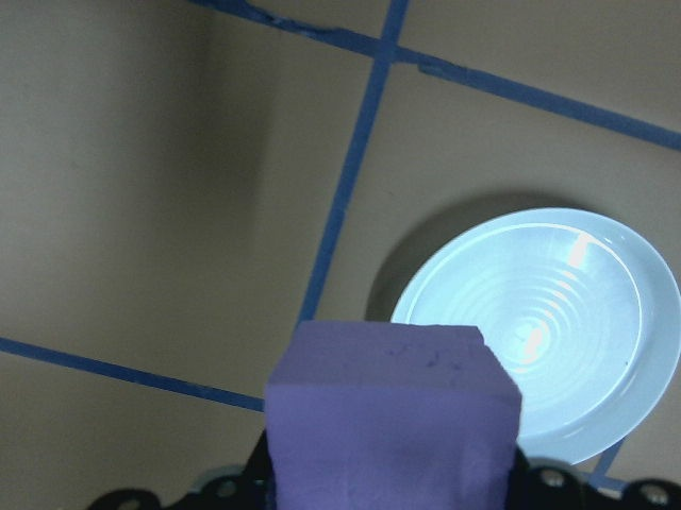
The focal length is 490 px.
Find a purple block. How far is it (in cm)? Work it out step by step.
Pixel: (393, 420)
Endpoints: (265, 415), (519, 415)
Span in pixels = 519 - 265 = 254 px
True span: about 6.2 cm
Distance from the camera = focal length * true span / span in pixels = 490 * 6.2 / 254 = 12.0 cm
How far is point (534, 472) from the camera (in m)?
0.114
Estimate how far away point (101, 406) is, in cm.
33.8
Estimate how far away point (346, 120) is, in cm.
28.3
